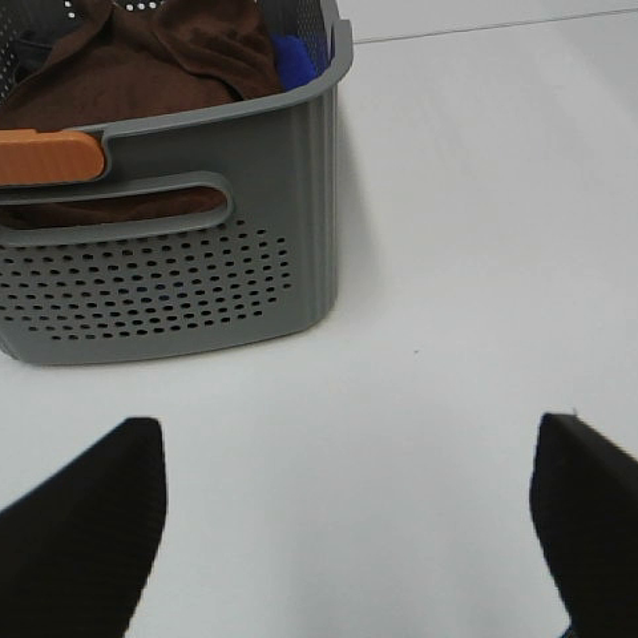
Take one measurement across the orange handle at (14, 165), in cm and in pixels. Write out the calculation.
Real span ≈ 2.4 cm
Endpoints: (14, 131), (15, 185)
Span in the image = √((15 − 14)² + (185 − 131)²) = 54 px
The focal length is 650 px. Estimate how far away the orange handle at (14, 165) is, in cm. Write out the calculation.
Depth = focal length × real span ÷ span in the image = 650 × 2.4 ÷ 54 = 28.9 cm
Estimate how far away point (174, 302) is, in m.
0.387
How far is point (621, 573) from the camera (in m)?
0.089
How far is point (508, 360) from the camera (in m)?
0.432
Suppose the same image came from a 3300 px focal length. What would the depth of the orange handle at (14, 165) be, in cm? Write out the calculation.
Depth = focal length × real span ÷ span in the image = 3300 × 2.4 ÷ 54 = 146.7 cm
